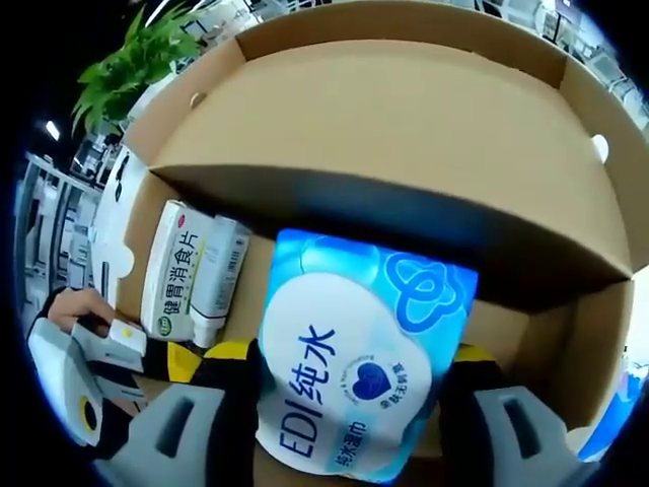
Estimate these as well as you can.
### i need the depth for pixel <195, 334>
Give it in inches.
5.5

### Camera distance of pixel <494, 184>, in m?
0.047

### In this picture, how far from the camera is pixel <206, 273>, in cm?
13.9

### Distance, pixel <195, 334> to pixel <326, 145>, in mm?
179

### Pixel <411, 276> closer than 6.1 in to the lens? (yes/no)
Yes.

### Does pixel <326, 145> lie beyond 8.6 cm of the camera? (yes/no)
No.

